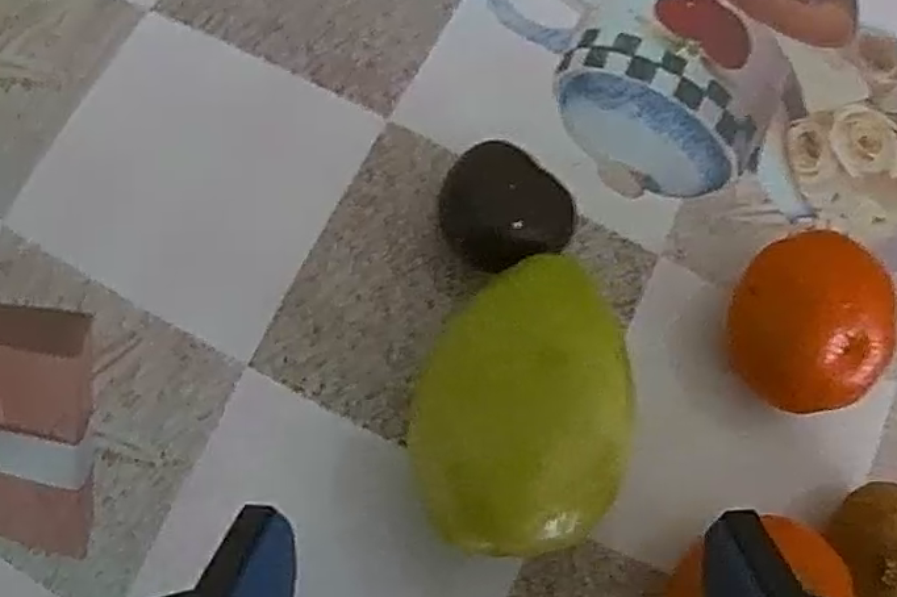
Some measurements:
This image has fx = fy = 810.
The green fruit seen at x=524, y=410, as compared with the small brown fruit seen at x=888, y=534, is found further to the left in the image.
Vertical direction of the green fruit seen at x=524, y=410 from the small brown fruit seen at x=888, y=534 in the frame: up
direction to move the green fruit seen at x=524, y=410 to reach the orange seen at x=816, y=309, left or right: right
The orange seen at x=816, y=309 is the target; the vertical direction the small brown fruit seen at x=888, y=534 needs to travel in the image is up.
